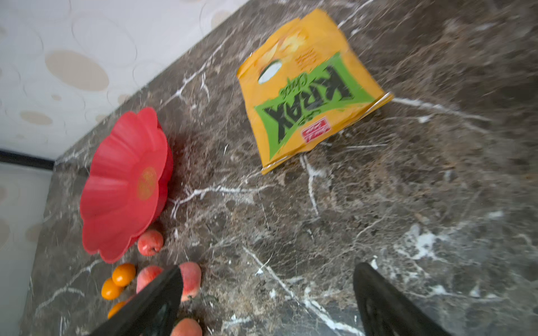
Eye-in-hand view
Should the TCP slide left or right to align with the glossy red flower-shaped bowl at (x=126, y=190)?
left
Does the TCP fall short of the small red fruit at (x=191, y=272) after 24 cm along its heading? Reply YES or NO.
NO
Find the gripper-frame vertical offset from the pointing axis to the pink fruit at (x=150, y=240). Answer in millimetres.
down: 138 mm
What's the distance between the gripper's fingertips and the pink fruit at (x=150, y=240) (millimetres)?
275 mm
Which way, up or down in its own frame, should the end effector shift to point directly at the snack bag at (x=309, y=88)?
up
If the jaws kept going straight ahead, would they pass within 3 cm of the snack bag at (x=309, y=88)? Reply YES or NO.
NO
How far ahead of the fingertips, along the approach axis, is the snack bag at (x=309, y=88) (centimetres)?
18.7 cm
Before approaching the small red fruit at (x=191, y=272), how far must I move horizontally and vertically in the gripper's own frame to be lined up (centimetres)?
left: 10.2 cm, down: 13.8 cm
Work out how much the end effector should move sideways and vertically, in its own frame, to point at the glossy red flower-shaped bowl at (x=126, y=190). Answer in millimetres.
left: 303 mm, down: 132 mm
